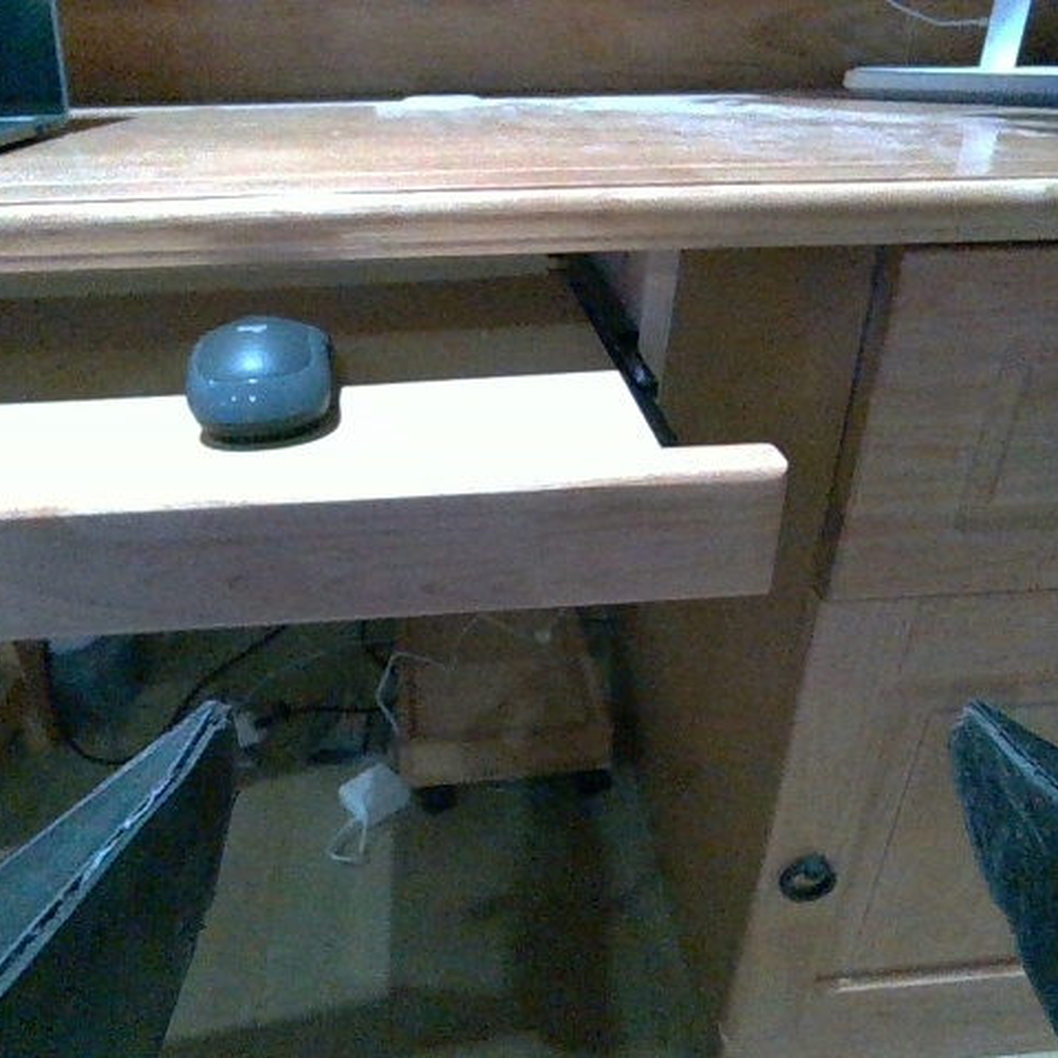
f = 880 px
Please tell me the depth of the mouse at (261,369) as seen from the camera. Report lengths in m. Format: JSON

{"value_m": 0.328}

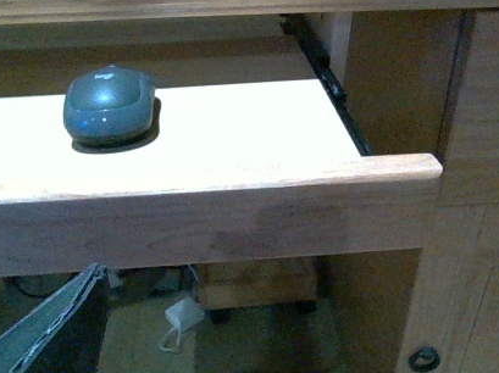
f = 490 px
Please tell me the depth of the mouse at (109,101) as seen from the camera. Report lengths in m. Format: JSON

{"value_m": 0.303}

